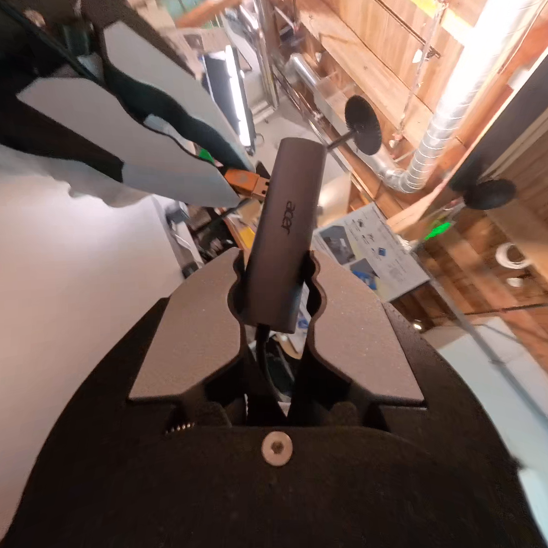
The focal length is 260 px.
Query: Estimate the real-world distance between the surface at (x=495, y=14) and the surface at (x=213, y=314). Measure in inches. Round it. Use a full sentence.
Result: Measured point to point, the surface at (x=495, y=14) and the surface at (x=213, y=314) are 91 inches apart.
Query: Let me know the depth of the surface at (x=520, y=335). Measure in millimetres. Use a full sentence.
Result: Relative to the camera, the surface at (x=520, y=335) sits at a depth of 3565 millimetres.
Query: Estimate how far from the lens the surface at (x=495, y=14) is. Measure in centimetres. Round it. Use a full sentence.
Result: Along the camera's viewing axis, the surface at (x=495, y=14) is 139 centimetres out.
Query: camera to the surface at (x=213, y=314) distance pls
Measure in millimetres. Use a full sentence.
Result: The surface at (x=213, y=314) is at a depth of 87 millimetres.
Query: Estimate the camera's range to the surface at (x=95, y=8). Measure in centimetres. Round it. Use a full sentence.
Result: The distance from the camera to the surface at (x=95, y=8) is 12 centimetres.
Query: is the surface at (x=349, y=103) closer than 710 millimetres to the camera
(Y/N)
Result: N.
